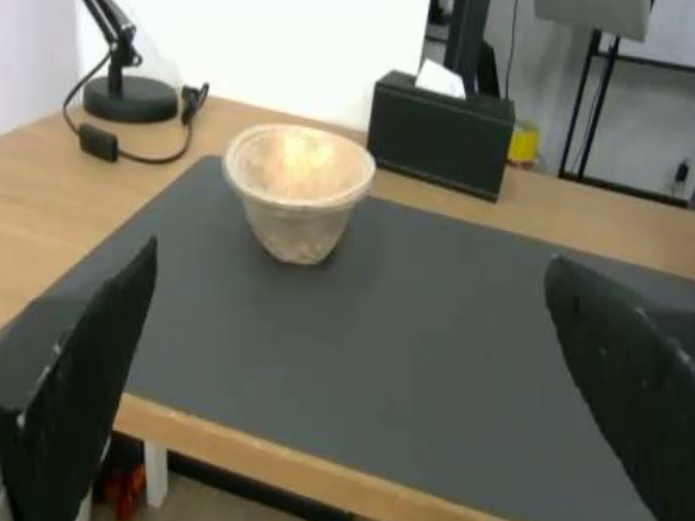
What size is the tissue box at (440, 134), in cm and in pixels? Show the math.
Real size ≈ 19.4 cm
Edges: (371, 117), (507, 152)
Size in pixels = √((507 − 371)² + (152 − 117)²) = 140 px
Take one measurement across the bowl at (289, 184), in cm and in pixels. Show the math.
Real size ≈ 13.7 cm
Edges: (228, 148), (348, 219)
Size in pixels = √((348 − 228)² + (219 − 148)²) = 139 px
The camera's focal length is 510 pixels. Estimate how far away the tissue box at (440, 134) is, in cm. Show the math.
Distance = focal length × real size / size in pixels = 510 × 19.4 / 140 = 70.7 cm
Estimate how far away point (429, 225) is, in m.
0.625
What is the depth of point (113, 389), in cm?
10.7
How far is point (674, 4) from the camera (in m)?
2.410
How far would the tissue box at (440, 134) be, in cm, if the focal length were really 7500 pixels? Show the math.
Distance = focal length × real size / size in pixels = 7500 × 19.4 / 140 = 1039.3 cm
